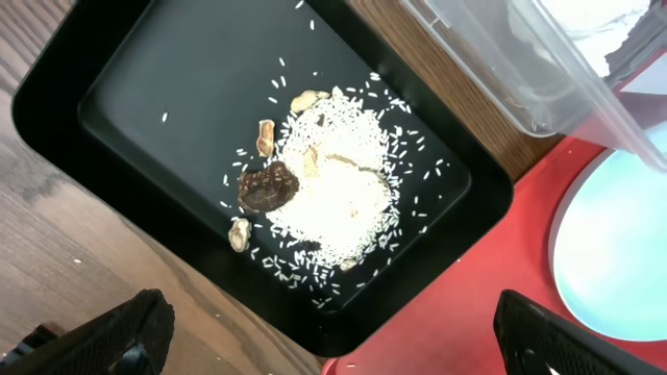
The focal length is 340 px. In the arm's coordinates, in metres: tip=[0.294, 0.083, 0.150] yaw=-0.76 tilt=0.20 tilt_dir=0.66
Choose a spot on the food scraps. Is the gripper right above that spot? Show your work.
Food scraps: pixel (334, 198)
Spot straight below the gripper: (326, 181)
Error right in the image ~ 0.006 m
Error up in the image ~ -0.012 m
Image right, in the arm's axes = (cos(yaw), sin(yaw)) = (cos(-0.76), sin(-0.76)) = (0.725, -0.689)
Image up, in the arm's axes = (-sin(yaw), cos(yaw)) = (0.689, 0.725)
Move = error right * image right + error up * image up = 0.006 * (0.725, -0.689) + (-0.012) * (0.689, 0.725) = (-0.004, -0.013) m
Goal = tip + move = (0.294, 0.083) + (-0.004, -0.013) = (0.290, 0.070) m
Distance to move = sqrt((-0.004)**2 + (-0.013)**2) = 0.014 m
Lined up (within 0.02 m)? 0.014 < 0.02, so yes
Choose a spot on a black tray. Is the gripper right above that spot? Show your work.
Black tray: pixel (156, 94)
Spot straight below the gripper: (326, 181)
Error right in the image ~ -0.117 m
Error up in the image ~ 0.059 m
Image right, in the arm's axes = (cos(yaw), sin(yaw)) = (cos(-0.76), sin(-0.76)) = (0.725, -0.689)
Image up, in the arm's axes = (-sin(yaw), cos(yaw)) = (0.689, 0.725)
Move = error right * image right + error up * image up = -0.117 * (0.725, -0.689) + 0.059 * (0.689, 0.725) = (-0.044, 0.123) m
Goal = tip + move = (0.294, 0.083) + (-0.044, 0.123) = (0.250, 0.206) m
Distance to move = sqrt((-0.044)**2 + 0.123**2) = 0.131 m
Lined up (within 0.02 m)? 0.131 >= 0.02, so no
